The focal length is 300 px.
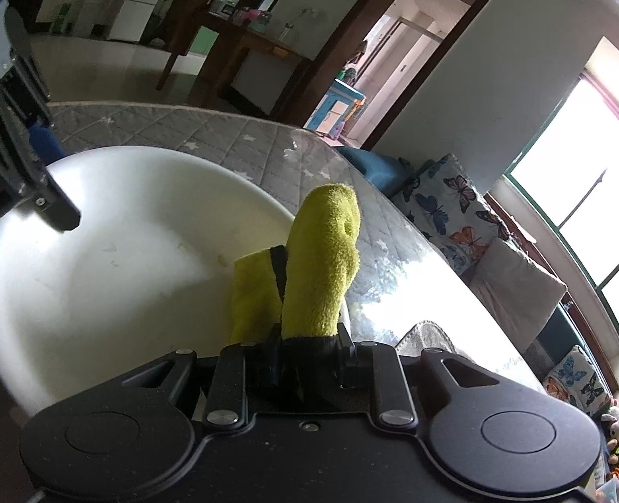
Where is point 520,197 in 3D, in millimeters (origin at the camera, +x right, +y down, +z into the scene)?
(1715, -453, 1950)

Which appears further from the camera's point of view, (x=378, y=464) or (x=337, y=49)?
(x=337, y=49)

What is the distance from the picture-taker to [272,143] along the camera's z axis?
0.47 metres

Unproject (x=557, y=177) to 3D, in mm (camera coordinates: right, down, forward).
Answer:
(2099, -645, 1808)

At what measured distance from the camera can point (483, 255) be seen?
1470mm

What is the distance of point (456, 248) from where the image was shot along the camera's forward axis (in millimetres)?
1521

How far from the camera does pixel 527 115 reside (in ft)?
4.45

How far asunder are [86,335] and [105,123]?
266mm

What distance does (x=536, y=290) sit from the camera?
1.30 m

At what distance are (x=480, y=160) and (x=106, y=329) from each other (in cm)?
197.7

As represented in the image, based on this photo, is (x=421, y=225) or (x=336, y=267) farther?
(x=421, y=225)

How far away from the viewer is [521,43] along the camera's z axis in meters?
1.20

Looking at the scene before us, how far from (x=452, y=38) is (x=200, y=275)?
219.0cm

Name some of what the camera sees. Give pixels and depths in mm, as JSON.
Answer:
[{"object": "bowl", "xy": [111, 247], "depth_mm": 170}, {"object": "cloth", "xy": [322, 272], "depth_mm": 119}]

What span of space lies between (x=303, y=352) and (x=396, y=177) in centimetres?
154.6

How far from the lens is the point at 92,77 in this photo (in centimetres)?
161.4

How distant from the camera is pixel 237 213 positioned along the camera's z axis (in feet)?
0.78

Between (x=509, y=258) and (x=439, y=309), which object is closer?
(x=439, y=309)
